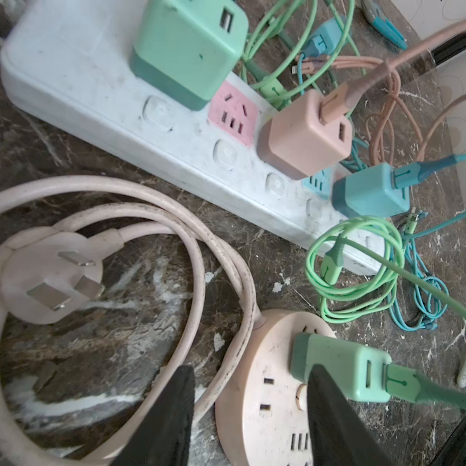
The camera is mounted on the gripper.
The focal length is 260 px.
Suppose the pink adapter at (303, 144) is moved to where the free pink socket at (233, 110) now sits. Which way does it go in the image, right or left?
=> left
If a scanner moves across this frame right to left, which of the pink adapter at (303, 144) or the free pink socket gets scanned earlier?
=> the pink adapter
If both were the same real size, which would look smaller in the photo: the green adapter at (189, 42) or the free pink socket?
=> the free pink socket
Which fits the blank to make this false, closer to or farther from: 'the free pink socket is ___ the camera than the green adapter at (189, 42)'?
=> closer to
